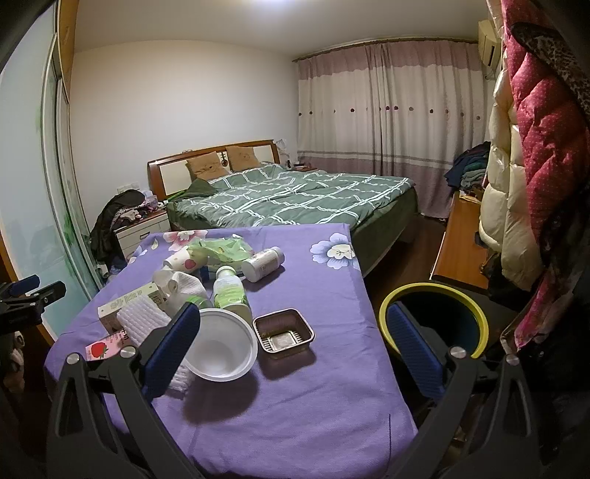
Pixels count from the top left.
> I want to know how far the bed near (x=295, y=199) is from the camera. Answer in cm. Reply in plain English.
Somewhere near 156.6 centimetres.
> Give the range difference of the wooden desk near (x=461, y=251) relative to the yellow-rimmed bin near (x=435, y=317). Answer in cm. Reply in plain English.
Approximately 33.3 centimetres.
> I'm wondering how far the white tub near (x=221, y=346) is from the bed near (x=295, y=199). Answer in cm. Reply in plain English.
Looks like 139.3 centimetres.
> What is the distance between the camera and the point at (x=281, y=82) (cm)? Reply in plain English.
Roughly 295.3 centimetres.
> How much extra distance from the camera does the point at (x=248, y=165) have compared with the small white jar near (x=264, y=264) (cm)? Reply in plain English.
Roughly 228.4 centimetres farther from the camera.
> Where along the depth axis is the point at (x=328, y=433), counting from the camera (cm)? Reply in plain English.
It's about 16.3 centimetres away.
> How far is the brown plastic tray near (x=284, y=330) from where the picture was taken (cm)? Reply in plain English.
Looks like 30.2 centimetres.
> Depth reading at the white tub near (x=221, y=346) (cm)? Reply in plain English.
Approximately 24.3 centimetres.
